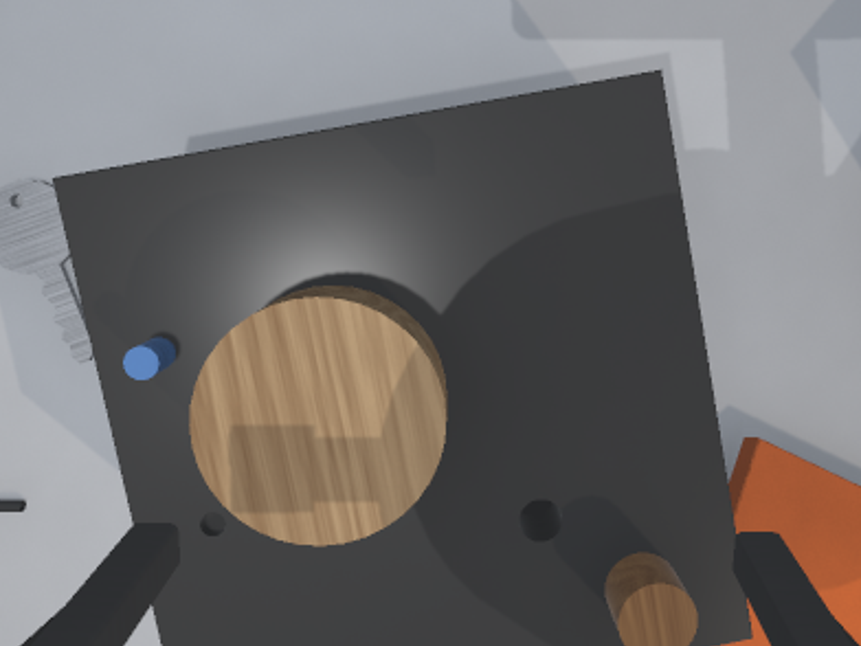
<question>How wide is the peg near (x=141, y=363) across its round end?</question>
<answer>~0.007 metres</answer>
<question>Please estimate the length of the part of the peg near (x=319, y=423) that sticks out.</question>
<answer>~0.020 metres</answer>
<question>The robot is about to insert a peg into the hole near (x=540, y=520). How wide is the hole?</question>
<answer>~0.010 metres</answer>
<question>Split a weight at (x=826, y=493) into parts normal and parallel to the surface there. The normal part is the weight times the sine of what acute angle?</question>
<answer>~71 degrees</answer>
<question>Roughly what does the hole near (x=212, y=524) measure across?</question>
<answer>~0.006 metres</answer>
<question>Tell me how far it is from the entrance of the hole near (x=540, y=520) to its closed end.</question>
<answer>~0.015 metres</answer>
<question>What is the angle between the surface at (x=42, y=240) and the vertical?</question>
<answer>~90 degrees</answer>
